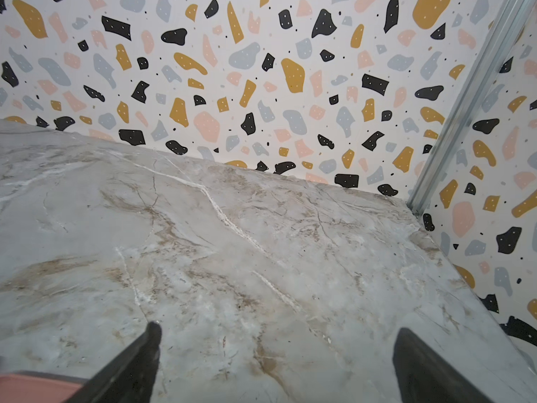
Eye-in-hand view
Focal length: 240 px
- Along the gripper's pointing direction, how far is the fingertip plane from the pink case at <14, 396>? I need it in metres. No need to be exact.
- Approximately 0.03m.
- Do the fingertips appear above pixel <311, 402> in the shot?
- Yes.
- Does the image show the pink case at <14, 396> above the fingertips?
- No.
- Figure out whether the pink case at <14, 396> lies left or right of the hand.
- Left, no doubt.
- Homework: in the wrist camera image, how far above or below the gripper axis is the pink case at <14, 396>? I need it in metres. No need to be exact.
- Jog 0.09m down.
